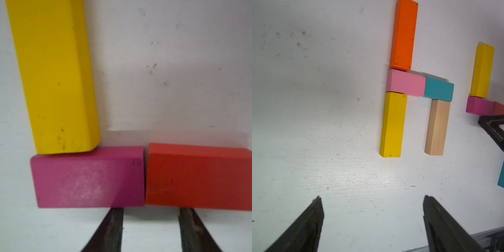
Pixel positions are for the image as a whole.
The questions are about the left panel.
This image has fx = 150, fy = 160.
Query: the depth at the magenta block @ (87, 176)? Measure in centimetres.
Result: 8.0 cm.
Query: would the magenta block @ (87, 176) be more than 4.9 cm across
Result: No.
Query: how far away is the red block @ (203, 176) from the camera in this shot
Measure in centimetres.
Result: 7.6 cm.
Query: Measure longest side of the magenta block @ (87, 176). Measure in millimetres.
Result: 59 mm.
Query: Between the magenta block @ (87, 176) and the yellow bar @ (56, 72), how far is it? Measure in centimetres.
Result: 5.2 cm.
